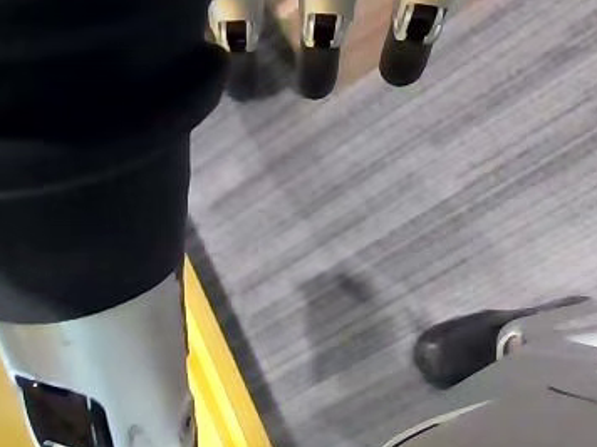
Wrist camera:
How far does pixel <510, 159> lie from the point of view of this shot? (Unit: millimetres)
596 millimetres or so.

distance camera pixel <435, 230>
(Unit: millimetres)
606 millimetres or so.

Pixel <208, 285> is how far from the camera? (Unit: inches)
Roughly 26.4 inches.

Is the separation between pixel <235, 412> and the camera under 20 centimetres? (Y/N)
N.

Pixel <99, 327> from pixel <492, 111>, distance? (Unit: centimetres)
Just about 61.3 centimetres.

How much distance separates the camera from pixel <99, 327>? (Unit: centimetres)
Maybe 6.7 centimetres.

